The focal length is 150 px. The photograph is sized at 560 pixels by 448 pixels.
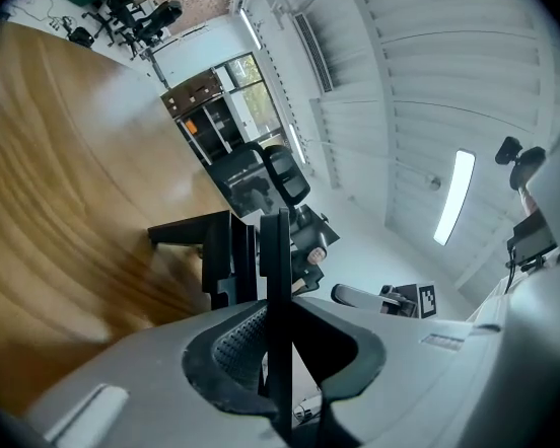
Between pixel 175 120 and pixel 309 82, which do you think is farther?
pixel 309 82

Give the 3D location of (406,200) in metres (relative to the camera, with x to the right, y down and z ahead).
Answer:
(1.980, -0.345, 2.011)

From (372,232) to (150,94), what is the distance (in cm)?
310.8

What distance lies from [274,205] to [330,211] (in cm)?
270.5

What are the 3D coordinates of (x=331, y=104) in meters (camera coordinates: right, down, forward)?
(0.965, -2.166, 2.281)

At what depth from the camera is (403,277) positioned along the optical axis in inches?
75.11

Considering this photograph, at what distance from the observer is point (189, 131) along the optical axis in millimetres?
1356

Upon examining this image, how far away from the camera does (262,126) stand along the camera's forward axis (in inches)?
153.25

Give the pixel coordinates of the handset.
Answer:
[276,258]

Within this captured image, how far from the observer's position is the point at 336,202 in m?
3.396

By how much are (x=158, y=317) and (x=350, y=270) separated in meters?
2.577

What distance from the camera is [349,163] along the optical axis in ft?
9.381

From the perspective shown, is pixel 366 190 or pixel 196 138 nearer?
pixel 196 138

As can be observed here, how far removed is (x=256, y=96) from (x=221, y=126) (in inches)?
119.47

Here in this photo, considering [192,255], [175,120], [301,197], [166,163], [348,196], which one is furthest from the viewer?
[348,196]

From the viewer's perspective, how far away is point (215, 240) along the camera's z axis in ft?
0.358

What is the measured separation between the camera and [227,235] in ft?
0.356

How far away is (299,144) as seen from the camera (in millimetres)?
3882
